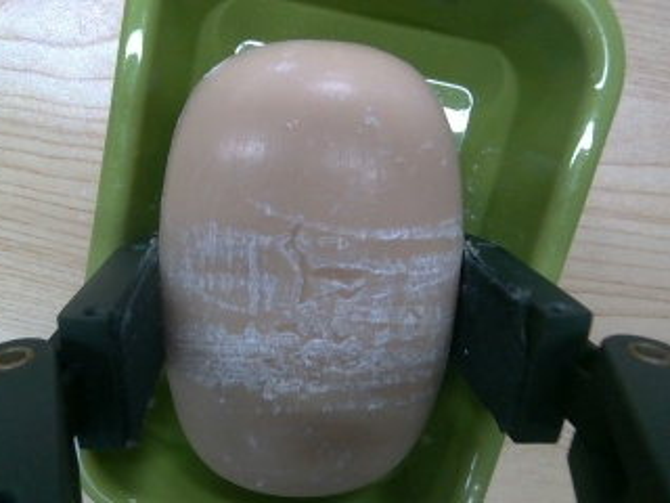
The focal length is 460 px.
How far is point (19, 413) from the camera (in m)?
0.054
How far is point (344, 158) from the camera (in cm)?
6.7
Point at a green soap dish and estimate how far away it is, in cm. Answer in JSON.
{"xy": [520, 57], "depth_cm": 9.9}
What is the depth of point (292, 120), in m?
0.066
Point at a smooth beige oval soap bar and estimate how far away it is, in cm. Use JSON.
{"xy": [310, 252], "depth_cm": 6.9}
